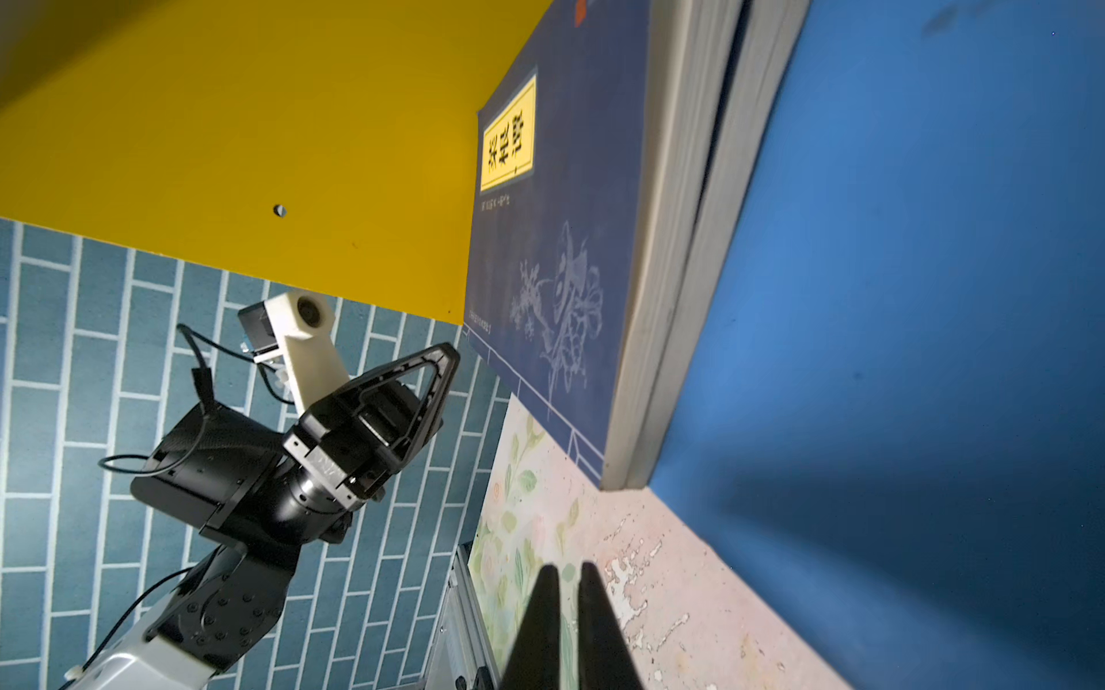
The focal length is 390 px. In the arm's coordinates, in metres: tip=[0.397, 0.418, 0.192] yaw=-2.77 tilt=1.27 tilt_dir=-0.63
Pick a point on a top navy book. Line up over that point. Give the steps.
Top navy book: at (561, 116)
Spot straight below the gripper: (655, 582)
Gap right in the image ≈ 0.021 m (measured parallel to the ground, though from here the point appears left of the landing spot)
Gap up in the image ≈ 0.132 m
Image right, in the arm's axes = (cos(yaw), sin(yaw)) = (cos(-2.77), sin(-2.77)) = (-0.932, -0.363)
Image up, in the arm's axes = (-sin(yaw), cos(yaw)) = (0.363, -0.932)
Move = gap right · image right + gap up · image up = 0.021 · (-0.932, -0.363) + 0.132 · (0.363, -0.932) = (0.028, -0.131) m
New position = tip + move = (0.397, 0.418) + (0.028, -0.131) = (0.425, 0.287) m
Distance to move = √(0.028² + (-0.131)²) = 0.134 m
Lined up to begin with (within 0.02 m)? 0.134 ≥ 0.02, so no
